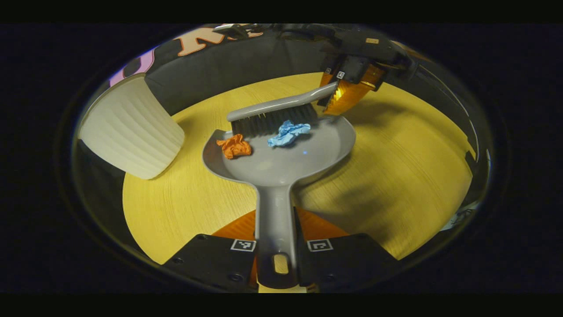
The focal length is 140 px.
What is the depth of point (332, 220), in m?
0.147
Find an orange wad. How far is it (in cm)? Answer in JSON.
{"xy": [234, 146], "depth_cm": 21.5}
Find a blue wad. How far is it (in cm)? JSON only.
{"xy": [288, 133], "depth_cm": 20.4}
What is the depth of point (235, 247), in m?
0.068
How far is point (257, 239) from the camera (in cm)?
8.6
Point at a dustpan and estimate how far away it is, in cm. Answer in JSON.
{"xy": [281, 154], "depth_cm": 21.2}
